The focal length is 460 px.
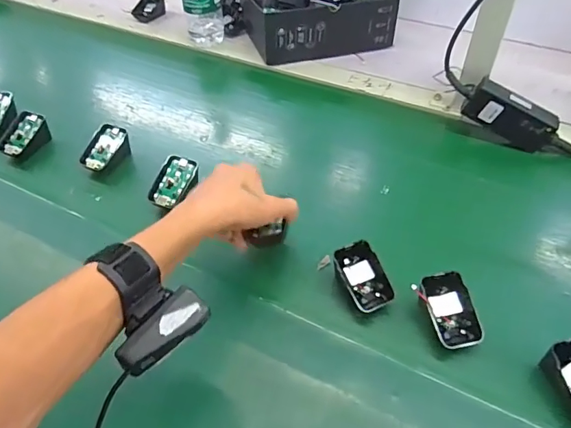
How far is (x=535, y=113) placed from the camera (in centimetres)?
60.2

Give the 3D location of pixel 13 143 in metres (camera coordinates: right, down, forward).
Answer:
(-0.376, -0.097, 0.630)

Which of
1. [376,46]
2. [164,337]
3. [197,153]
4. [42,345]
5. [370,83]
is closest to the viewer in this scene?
[42,345]

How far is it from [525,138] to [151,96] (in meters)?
0.560

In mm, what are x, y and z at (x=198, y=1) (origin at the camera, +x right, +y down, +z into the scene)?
(-147, -360, 767)

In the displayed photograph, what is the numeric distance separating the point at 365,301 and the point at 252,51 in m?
0.551

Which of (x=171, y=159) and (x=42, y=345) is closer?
(x=42, y=345)

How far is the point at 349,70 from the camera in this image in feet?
2.527

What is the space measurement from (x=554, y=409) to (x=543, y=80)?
1.860 ft

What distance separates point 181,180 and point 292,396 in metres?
0.289

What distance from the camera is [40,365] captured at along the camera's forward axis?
282mm

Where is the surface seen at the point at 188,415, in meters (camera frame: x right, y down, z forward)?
(-0.085, 0.174, 0.407)

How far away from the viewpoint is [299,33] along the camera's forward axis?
2.480 feet

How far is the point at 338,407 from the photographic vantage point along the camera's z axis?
16.05 inches

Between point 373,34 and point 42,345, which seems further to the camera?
point 373,34

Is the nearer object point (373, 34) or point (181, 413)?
point (181, 413)

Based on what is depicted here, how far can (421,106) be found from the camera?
704 millimetres

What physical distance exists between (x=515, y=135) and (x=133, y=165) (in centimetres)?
52.4

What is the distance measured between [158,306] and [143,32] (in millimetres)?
691

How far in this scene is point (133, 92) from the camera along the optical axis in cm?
74.8

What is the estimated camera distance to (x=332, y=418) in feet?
1.322

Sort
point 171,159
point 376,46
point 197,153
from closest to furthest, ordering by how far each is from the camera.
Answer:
point 171,159 → point 197,153 → point 376,46

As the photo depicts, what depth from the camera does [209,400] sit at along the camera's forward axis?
415mm
